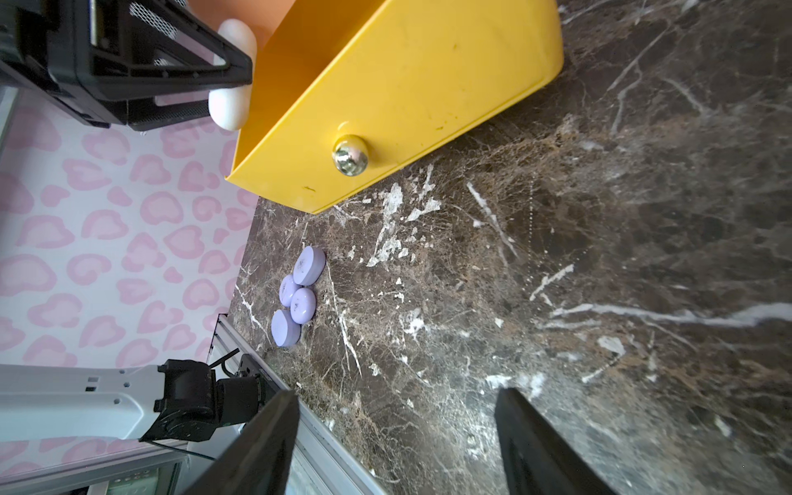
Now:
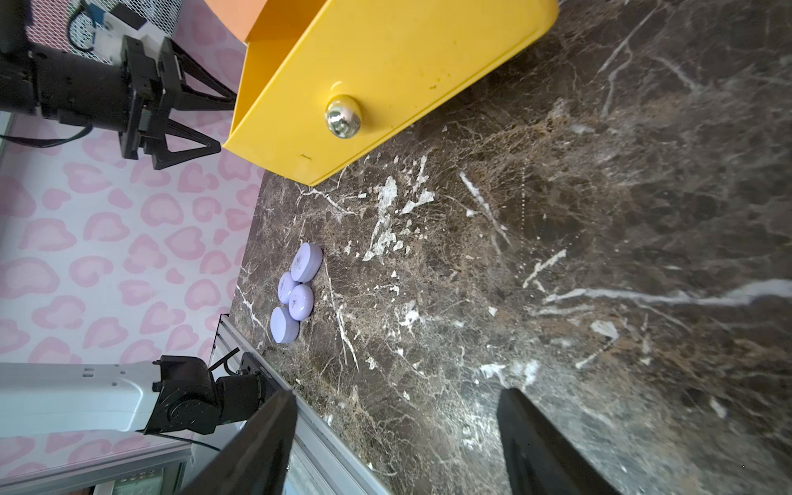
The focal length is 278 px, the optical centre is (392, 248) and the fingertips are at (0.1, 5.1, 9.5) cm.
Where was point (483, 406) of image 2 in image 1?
[488, 417]
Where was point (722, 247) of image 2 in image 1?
[728, 269]
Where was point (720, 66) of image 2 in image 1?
[729, 91]
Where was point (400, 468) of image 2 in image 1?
[403, 475]
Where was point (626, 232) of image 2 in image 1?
[633, 250]
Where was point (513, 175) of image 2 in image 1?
[521, 188]
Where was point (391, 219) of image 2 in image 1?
[396, 226]
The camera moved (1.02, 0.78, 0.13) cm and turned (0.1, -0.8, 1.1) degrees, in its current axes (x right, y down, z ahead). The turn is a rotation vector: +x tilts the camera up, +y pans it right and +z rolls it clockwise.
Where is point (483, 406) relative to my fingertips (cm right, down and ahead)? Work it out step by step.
In image 1: (488, 417)
Lens distortion: small
Without the rotation = (488, 417) rotated by (-0.1, 0.8, -1.1) degrees = (496, 417)
Disparity in x = 496 - 483 = 13 px
Pixels from centre = 496 - 392 = 104 px
Depth = (focal length × move right - pixels from centre × move ahead) / disparity = (278 × 1.02 - 104 × 0.13) / 13 = (283.56 - 13.52) / 13 = 270.04 / 13 = 20.8 cm
Right of the camera ≈ 6.8 cm
Down from the camera ≈ 11.1 cm
Offset = (right, down, depth) - fingertips = (6.8, 11.1, 20.8) - (0.1, 5.1, 9.5) = (6.7, 6.0, 11.3) cm
Between the fingers? no
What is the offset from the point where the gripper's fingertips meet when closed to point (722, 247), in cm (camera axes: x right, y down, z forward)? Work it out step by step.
In image 1: (728, 269)
Lens distortion: small
Without the rotation = (728, 269) rotated by (-0.1, 0.8, -1.1) degrees = (738, 263)
Disparity in x = 738 - 722 = 16 px
Pixels from centre = 738 - 392 = 346 px
Depth = (focal length × move right - pixels from centre × move ahead) / disparity = (278 × 1.02 - 346 × 0.13) / 16 = (283.56 - 44.98) / 16 = 238.58 / 16 = 14.9 cm
Right of the camera = (x - centre x) × depth / focal length = (722 - 392) × 14.9 / 278 = 17.7 cm
Down from the camera = (y - centre y) × depth / focal length = (247 - 248) × 14.9 / 278 = -0.1 cm
Offset = (right, down, depth) - fingertips = (17.7, -0.1, 14.9) - (0.1, 5.1, 9.5) = (17.6, -5.2, 5.4) cm
Between the fingers? no
